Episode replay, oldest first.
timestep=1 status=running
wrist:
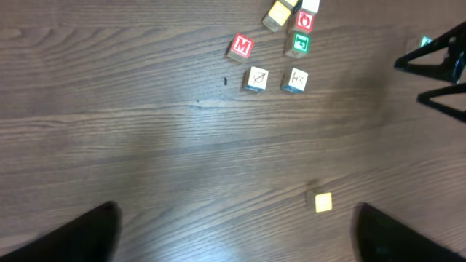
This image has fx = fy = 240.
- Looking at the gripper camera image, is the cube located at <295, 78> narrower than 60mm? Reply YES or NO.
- YES
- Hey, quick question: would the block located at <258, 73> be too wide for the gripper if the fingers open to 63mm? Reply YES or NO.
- NO
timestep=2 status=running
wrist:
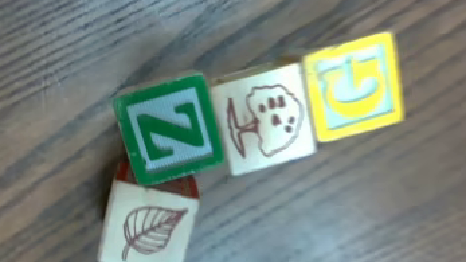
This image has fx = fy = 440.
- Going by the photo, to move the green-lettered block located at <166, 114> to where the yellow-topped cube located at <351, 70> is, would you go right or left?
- right
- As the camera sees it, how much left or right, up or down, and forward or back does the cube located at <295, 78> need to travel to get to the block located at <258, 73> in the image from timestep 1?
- left by 63mm, then up by 4mm, then back by 16mm
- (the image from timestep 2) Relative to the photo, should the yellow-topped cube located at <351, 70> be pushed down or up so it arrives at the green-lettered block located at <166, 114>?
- down
